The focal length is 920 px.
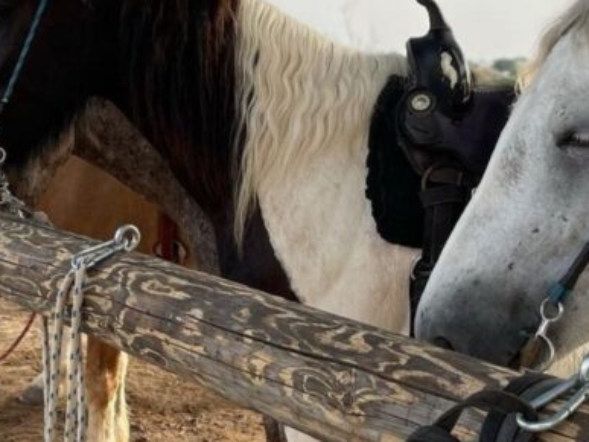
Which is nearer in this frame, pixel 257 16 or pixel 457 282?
pixel 457 282

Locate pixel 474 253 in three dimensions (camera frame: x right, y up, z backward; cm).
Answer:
(29, -5, -150)

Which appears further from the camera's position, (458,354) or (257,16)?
(257,16)

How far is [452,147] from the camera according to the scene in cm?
223

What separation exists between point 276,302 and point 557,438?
60cm

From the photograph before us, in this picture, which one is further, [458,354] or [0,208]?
[0,208]

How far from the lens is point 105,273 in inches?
70.7

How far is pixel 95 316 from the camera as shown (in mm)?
1796

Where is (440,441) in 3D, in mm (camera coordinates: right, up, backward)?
(166, -252, -1068)

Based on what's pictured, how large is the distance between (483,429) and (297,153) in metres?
1.45

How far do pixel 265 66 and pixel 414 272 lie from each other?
698mm

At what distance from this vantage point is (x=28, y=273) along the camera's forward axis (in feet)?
6.49

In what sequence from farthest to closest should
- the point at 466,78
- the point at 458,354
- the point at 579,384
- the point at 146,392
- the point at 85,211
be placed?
the point at 146,392 → the point at 85,211 → the point at 466,78 → the point at 458,354 → the point at 579,384

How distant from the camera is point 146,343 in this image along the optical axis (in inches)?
65.8

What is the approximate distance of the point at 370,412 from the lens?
1226 millimetres

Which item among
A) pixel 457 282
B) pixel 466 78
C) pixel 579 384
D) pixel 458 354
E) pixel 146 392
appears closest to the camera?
pixel 579 384

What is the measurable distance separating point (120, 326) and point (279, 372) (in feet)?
1.48

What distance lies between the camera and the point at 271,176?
8.05ft

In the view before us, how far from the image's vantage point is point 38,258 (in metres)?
1.97

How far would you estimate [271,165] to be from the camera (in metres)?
2.46

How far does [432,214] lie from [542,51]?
694 mm

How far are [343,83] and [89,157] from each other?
0.85 m

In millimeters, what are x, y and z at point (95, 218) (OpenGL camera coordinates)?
(-834, 10, -3792)
